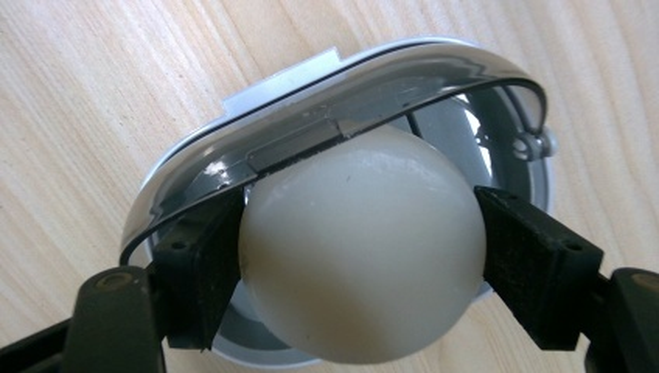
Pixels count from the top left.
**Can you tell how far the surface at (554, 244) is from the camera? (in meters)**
approx. 0.067 metres

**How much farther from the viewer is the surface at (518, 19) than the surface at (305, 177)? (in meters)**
approx. 0.059 metres

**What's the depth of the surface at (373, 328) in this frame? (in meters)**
approx. 0.082 metres

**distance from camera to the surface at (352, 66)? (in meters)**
approx. 0.133 metres

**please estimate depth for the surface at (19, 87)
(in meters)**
approx. 0.136 metres

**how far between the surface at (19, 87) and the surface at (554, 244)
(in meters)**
approx. 0.191 metres

